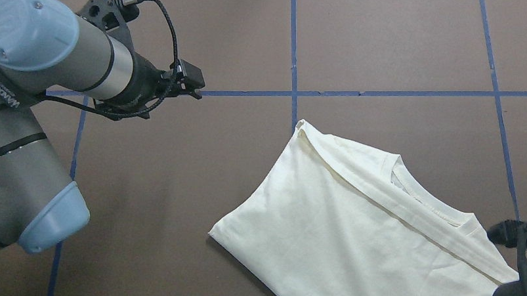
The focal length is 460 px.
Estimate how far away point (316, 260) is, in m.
0.775
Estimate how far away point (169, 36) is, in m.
0.941
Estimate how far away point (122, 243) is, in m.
0.791
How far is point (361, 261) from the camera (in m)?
0.773
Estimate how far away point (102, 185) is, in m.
0.826
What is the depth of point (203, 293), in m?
0.764
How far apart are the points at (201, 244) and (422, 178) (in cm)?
41.1
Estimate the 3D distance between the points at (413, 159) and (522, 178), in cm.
20.0
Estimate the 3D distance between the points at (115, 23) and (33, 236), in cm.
27.4
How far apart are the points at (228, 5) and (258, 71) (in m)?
0.177
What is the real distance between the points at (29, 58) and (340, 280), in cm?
55.5
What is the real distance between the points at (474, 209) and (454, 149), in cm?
11.5
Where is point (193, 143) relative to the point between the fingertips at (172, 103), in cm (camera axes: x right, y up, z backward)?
0.3, -6.2, -13.1
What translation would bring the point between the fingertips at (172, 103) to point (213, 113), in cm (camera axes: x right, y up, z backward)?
3.4, -0.5, -16.0
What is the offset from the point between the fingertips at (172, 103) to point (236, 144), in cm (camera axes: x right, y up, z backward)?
8.2, -6.3, -13.2
